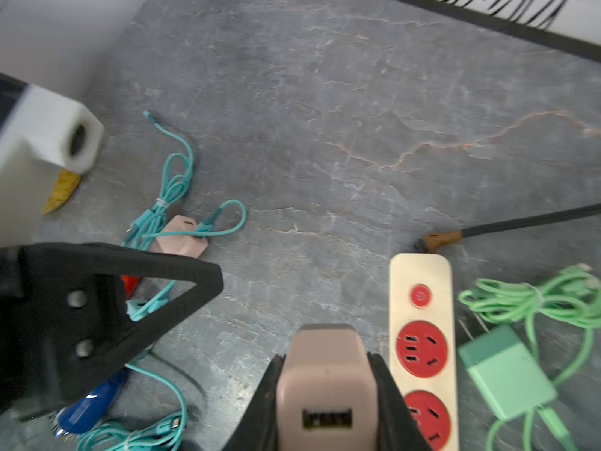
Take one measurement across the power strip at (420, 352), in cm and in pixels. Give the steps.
True size ~ 4.8 cm
Opposite edges: (389, 353), (455, 351)
Size in pixels = sqrt((455 - 389)**2 + (353 - 351)**2) = 66 px
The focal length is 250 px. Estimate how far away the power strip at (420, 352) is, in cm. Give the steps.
Distance = focal length * true size / size in pixels = 250 * 4.8 / 66 = 18.2 cm
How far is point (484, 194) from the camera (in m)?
0.227
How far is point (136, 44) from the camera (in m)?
0.382
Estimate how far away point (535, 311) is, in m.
0.187
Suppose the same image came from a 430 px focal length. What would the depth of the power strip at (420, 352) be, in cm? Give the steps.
Distance = focal length * true size / size in pixels = 430 * 4.8 / 66 = 31.3 cm
